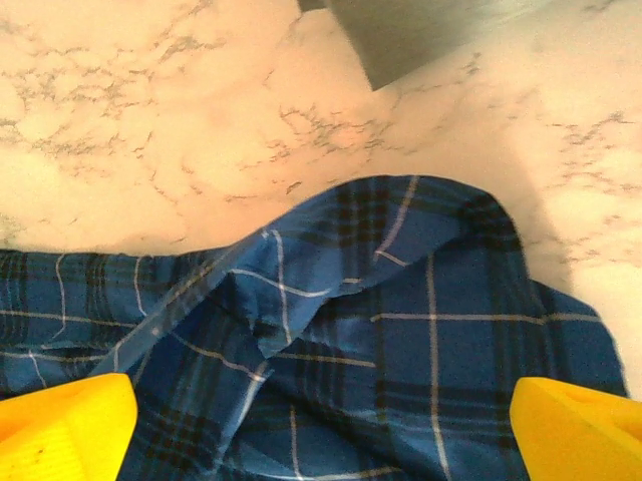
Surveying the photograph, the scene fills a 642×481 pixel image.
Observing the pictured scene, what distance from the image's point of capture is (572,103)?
0.244 meters

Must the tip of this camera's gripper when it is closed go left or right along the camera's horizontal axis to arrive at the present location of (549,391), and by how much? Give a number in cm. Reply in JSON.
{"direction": "right", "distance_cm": 4.6}

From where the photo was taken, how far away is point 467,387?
252 millimetres

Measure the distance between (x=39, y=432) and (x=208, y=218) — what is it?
284 millimetres

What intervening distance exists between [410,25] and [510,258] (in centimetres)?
14.4

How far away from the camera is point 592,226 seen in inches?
9.65

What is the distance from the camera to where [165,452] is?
0.283 metres

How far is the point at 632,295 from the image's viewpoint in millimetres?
240

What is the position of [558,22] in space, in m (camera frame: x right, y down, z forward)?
(0.148, -0.138, 0.244)

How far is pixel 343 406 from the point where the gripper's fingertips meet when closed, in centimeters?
21.6

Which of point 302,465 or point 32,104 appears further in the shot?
point 32,104

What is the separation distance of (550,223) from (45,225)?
46.2 cm

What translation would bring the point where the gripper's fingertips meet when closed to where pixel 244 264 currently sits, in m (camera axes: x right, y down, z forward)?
(-0.050, -0.023, 0.164)

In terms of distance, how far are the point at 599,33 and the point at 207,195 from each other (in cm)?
29.8

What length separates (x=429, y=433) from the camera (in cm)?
26.3

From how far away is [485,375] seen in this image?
248mm

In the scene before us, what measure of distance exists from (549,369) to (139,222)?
0.344m

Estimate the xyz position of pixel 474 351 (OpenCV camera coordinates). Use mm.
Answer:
(99, 69, 253)

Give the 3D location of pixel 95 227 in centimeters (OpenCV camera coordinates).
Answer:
(-22.0, -1.5, 38.4)

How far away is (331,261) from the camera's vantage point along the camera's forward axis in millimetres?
242

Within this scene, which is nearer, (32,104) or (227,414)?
(227,414)

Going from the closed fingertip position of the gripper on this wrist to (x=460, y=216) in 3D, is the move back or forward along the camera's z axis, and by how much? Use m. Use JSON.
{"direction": "forward", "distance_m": 0.143}

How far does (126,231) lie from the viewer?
1.218 feet

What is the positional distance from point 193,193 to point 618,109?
31.3cm
